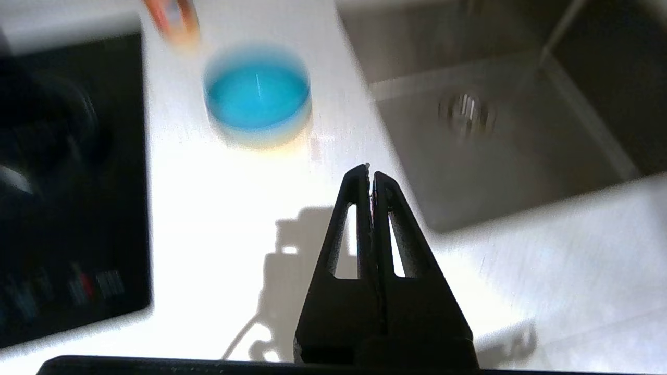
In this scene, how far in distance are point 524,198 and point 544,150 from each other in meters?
0.121

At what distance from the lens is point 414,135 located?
2.292 feet

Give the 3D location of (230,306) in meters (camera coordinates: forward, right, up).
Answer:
(0.332, -0.103, -0.112)

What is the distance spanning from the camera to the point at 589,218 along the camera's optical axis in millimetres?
373

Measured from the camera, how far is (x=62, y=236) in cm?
36.1

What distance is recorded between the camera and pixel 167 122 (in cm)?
42.7

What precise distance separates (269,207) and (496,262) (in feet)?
0.815

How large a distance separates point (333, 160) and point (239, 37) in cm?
25.5

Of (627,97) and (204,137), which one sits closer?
(204,137)

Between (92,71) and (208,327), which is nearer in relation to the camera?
(208,327)

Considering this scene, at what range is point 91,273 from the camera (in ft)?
1.129

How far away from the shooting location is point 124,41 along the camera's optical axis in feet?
1.595

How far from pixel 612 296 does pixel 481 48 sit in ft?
1.801

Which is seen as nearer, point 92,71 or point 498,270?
point 498,270

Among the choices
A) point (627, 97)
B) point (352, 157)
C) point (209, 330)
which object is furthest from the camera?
point (627, 97)

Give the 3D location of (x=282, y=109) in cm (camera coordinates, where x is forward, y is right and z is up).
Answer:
(41.9, -6.5, 10.3)

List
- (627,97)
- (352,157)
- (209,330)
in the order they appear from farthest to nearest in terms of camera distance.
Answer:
(627,97), (352,157), (209,330)

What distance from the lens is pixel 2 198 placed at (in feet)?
1.247

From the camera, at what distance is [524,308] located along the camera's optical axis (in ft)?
1.089

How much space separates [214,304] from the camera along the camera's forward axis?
33.3 centimetres

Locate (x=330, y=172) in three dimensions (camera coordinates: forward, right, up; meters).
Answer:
(0.398, -0.004, 0.023)

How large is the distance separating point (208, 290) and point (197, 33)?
37.5 cm

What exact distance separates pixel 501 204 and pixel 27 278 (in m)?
0.692
